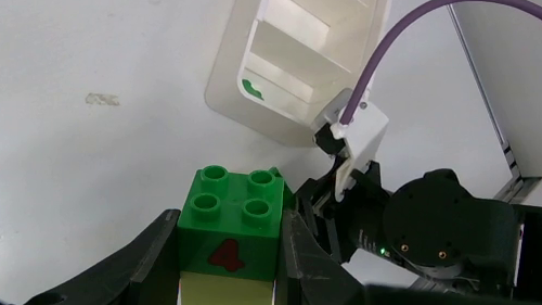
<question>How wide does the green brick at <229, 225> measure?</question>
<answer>31 millimeters or so.</answer>
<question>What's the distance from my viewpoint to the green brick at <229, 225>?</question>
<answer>130 millimeters or so.</answer>
